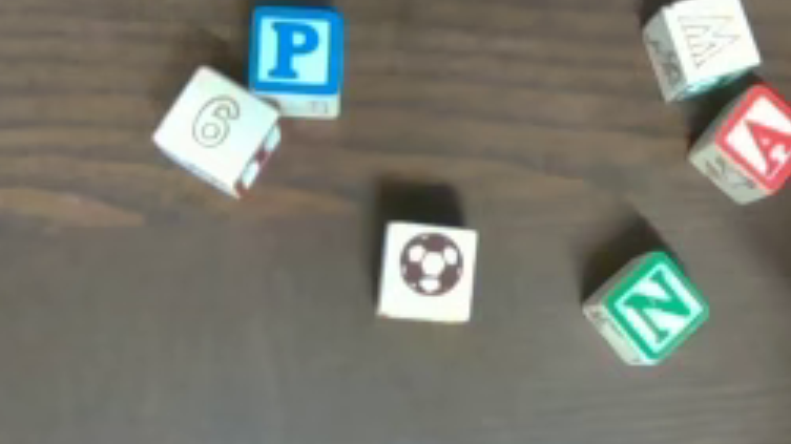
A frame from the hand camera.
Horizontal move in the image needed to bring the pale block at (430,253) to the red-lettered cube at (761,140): right.
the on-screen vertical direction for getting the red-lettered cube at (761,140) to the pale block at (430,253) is down
